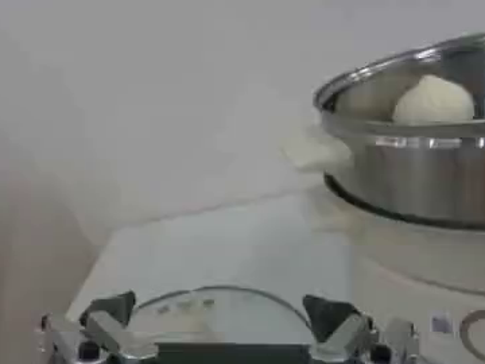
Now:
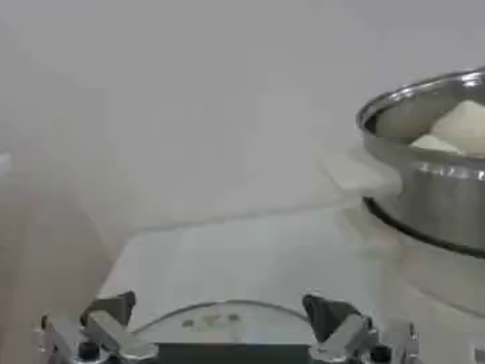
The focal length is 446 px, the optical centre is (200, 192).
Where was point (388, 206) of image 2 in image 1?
[346, 183]
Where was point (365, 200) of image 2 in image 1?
[327, 179]
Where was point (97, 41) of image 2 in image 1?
[70, 37]
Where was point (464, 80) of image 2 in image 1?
[420, 57]
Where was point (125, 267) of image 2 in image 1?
[110, 261]
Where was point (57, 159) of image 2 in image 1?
[38, 157]
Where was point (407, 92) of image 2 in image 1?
[366, 71]
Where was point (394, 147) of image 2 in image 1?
[348, 123]
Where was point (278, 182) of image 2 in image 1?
[257, 170]
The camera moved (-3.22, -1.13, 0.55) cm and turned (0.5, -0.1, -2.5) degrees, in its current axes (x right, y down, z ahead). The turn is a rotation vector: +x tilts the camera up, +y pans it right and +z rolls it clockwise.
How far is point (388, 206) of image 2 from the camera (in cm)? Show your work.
Same point in image 1: (346, 183)
Lens distortion: small
Without the rotation = (346, 183) rotated by (-0.5, 0.1, 2.5) degrees = (347, 193)
Disparity in x = 347 − 388 = -41 px
Pixels from centre = 347 − 200 = 147 px
Depth = (focal length × move right − pixels from centre × move ahead) / disparity = (446 × (-3.22) − 147 × 0.55) / (-41) = (-1436.12 − 80.85) / (-41) = -1516.97 / (-41) = 37.0 cm
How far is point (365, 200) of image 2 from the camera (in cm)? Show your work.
Same point in image 1: (327, 179)
Lens distortion: small
Without the rotation = (327, 179) rotated by (-0.5, 0.1, 2.5) degrees = (328, 188)
Disparity in x = 328 − 365 = -37 px
Pixels from centre = 328 − 200 = 128 px
Depth = (focal length × move right − pixels from centre × move ahead) / disparity = (446 × (-3.22) − 128 × 0.55) / (-37) = (-1436.12 − 70.4) / (-37) = -1506.52 / (-37) = 40.7 cm
